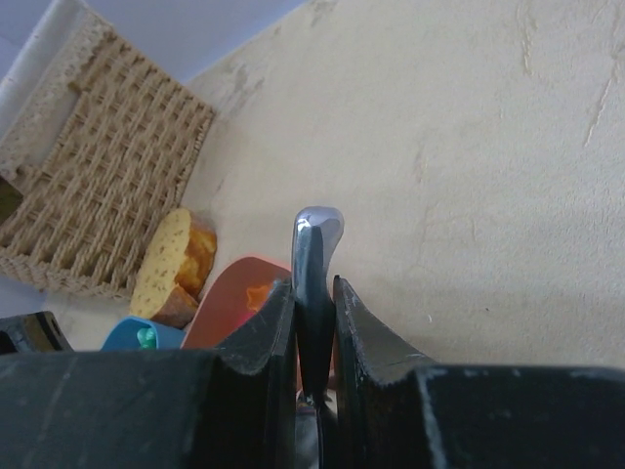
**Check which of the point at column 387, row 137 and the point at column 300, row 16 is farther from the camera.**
The point at column 300, row 16.

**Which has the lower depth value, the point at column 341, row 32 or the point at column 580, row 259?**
The point at column 580, row 259.

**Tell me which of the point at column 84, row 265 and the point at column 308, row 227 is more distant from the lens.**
The point at column 84, row 265.

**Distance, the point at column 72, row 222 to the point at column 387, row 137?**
Approximately 0.290 m.

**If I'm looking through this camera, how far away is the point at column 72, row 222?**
Approximately 0.347 m.

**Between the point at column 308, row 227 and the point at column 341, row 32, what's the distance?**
Approximately 0.309 m.

